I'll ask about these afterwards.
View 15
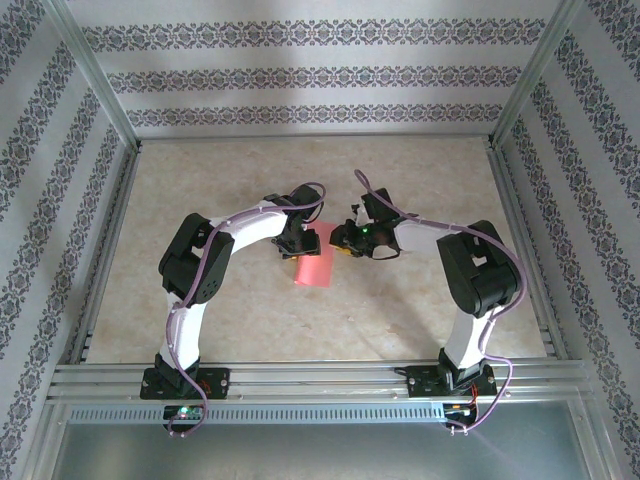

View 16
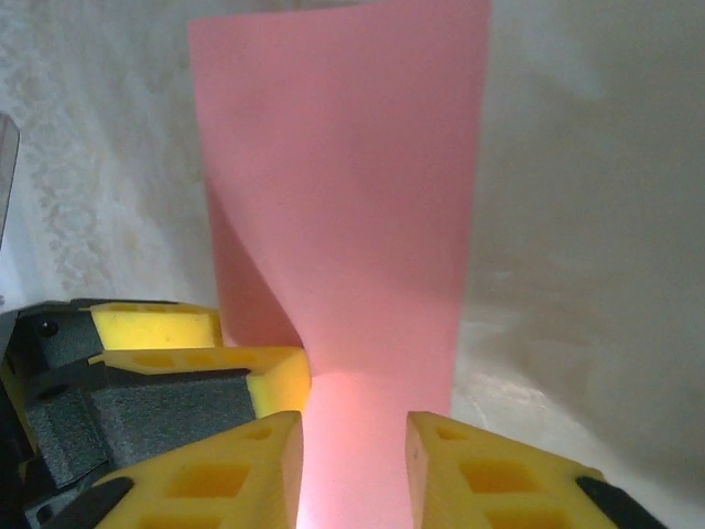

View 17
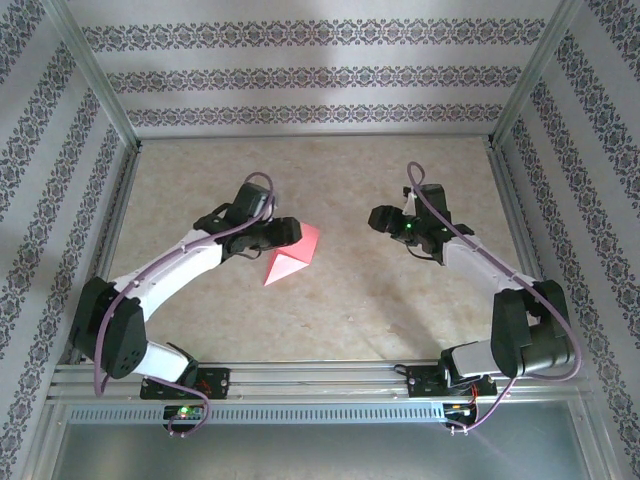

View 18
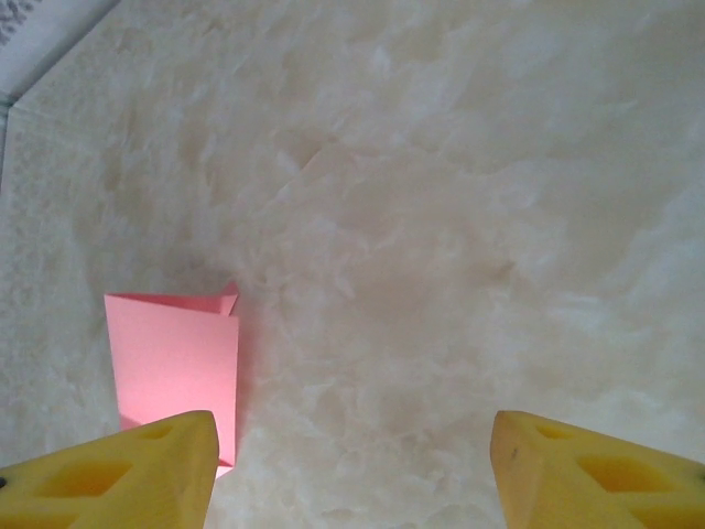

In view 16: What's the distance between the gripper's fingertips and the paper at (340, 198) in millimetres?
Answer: Approximately 65mm
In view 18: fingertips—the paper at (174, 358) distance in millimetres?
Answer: Approximately 212mm
